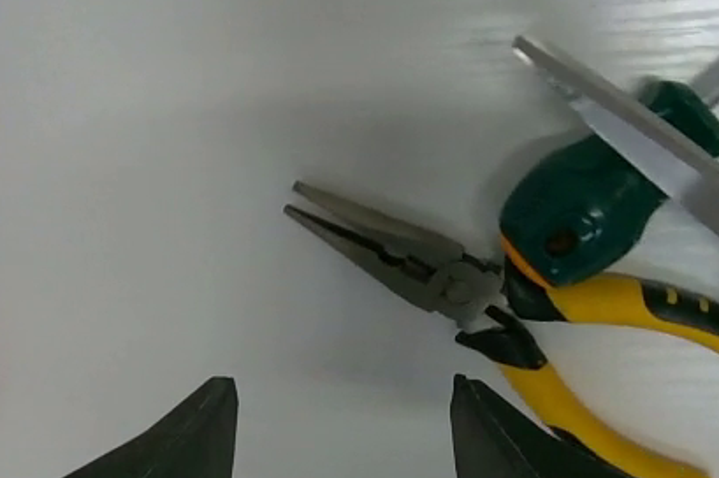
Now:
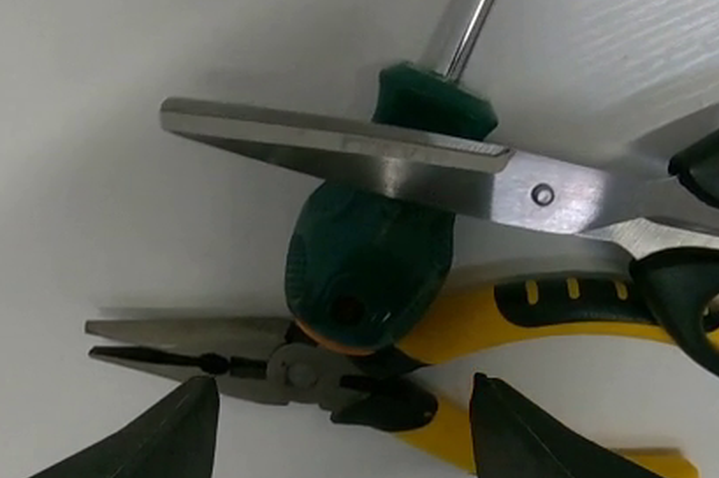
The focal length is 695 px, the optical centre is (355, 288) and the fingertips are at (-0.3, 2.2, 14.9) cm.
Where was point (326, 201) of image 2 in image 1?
[578, 156]
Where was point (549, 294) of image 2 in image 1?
[684, 302]
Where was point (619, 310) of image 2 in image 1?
out of view
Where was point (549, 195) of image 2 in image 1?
out of view
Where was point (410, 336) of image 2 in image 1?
[565, 292]
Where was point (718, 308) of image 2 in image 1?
out of view
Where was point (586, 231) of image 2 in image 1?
out of view
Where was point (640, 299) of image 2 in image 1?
out of view
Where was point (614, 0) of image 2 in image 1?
out of view
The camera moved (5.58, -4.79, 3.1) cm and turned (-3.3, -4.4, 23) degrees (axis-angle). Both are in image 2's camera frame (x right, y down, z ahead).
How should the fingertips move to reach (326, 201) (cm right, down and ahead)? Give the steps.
Match in image 1: (578, 156)
Lens distortion: small
With the camera's turn undone = (578, 156) rotated by (3.3, 4.4, -23) degrees = (560, 20)
Disparity in x = 560 - 326 = 234 px
Pixels from centre = 560 - 355 = 205 px
Depth = (focal length * move right - pixels from centre * move ahead) / disparity = (695 * 5.58 - 205 * 3.1) / 234 = (3878.1 - 635.5) / 234 = 3242.6 / 234 = 13.9 cm
Right of the camera = (x - centre x) * depth / focal length = (326 - 355) * 13.9 / 695 = -0.6 cm
Down from the camera = (y - centre y) * depth / focal length = (201 - 288) * 13.9 / 695 = -1.7 cm
From the fingertips = (right, down, depth) - fingertips = (-0.6, -1.7, 13.9) - (-0.3, 2.2, 14.9) = (-0.3, -3.9, -1.0) cm
Would closing now pinch that exact spot? no
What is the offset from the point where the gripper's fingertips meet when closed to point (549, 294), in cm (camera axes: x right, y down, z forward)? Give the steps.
Match in image 1: (684, 302)
Lens distortion: small
With the camera's turn undone = (684, 302) rotated by (3.3, 4.4, -23) degrees = (723, 116)
Disparity in y = 116 - 294 = -178 px
Pixels from centre = 116 - 288 = -172 px
Depth = (focal length * move down - pixels from centre * move ahead) / disparity = (695 * (-4.79) - (-172) * 3.1) / (-178) = (-3329.05 - (-533.2)) / (-178) = -2795.85 / (-178) = 15.7 cm
Right of the camera = (x - centre x) * depth / focal length = (549 - 355) * 15.7 / 695 = 4.4 cm
Down from the camera = (y - centre y) * depth / focal length = (294 - 288) * 15.7 / 695 = 0.1 cm
From the fingertips = (right, down, depth) - fingertips = (4.4, 0.1, 15.7) - (-0.3, 2.2, 14.9) = (4.7, -2.1, 0.8) cm
Would closing now pinch that exact spot? no
